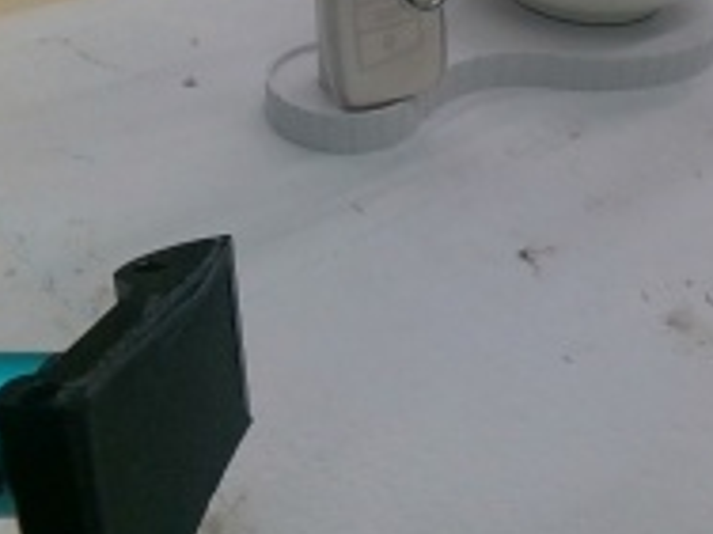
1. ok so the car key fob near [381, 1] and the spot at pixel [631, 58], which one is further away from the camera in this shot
the spot at pixel [631, 58]
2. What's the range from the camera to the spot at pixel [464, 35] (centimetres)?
34.1 cm
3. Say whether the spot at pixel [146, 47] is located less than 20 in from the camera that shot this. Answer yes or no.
yes
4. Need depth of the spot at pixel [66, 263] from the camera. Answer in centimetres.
25.6 cm
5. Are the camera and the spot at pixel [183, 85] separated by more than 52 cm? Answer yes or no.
no
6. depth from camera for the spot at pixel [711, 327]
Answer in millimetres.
234 mm
